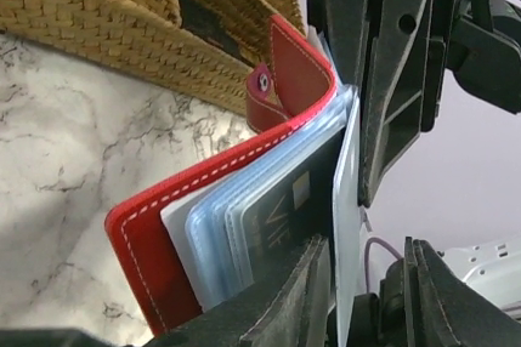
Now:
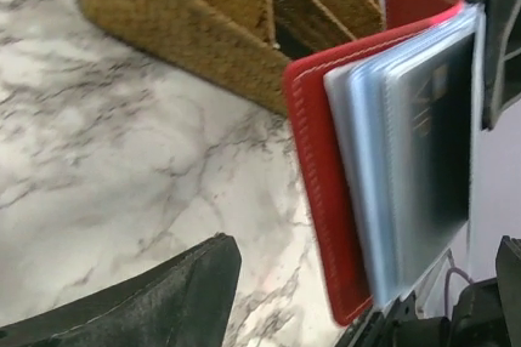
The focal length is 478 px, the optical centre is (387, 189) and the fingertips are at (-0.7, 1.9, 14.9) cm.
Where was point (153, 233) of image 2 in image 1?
[49, 268]
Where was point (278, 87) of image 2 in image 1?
[184, 71]
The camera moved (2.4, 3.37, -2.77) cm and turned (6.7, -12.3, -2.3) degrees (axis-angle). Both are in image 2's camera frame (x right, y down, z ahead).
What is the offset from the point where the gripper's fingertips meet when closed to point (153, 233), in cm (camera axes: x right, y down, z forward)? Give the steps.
Same point in image 1: (49, 268)
Lens distortion: small
Corrected for the turn = (49, 268) rotated by (-6.7, 12.3, 2.3) degrees = (175, 304)
Shift in y = 304 − 233 = 71 px
Pixels from centre = 304 − 189 = 115 px
Depth = (focal length × move down − pixels from centre × move ahead) / shift = (478 × 3.37 − 115 × (-2.77)) / 71 = (1610.86 − (-318.55)) / 71 = 1929.41 / 71 = 27.2 cm
Right of the camera ≈ -13.5 cm
Down from the camera ≈ 2.6 cm
Offset = (right, down, depth) − fingertips = (-13.5, 2.6, 27.2) − (-0.7, 1.9, 14.9) = (-12.8, 0.7, 12.3) cm
Is that point where the fingertips would close? no
